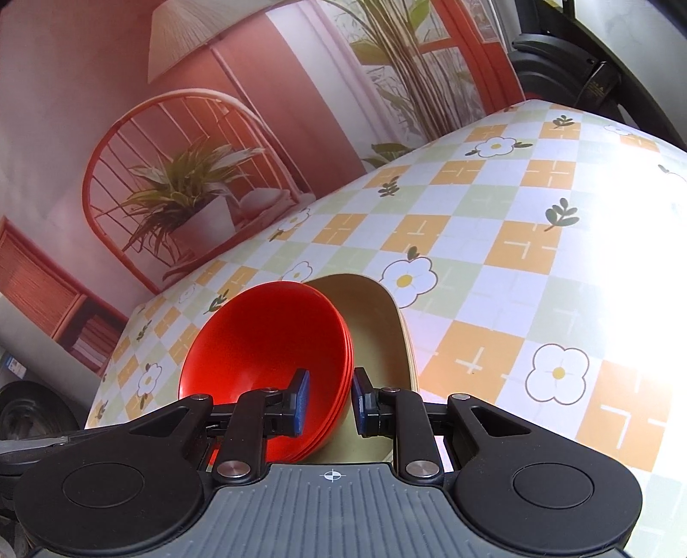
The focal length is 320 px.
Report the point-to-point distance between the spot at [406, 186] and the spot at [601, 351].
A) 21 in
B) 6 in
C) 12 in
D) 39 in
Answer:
C)
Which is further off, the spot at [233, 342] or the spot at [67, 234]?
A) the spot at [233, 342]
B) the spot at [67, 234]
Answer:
B)
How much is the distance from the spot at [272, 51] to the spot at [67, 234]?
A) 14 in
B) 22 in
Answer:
B)
